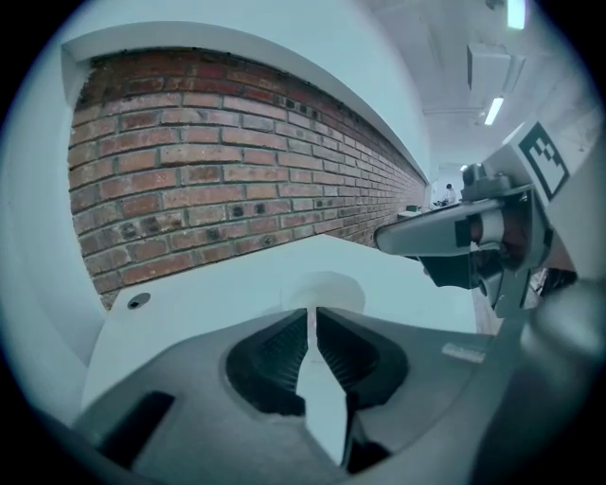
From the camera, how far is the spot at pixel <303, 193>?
581 millimeters.
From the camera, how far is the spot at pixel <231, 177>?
389 millimeters.
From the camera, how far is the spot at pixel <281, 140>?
460 millimeters.
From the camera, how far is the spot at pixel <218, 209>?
388 millimeters.
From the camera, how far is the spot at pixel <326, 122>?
564 millimeters.
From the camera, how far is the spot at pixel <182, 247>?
341 millimeters.
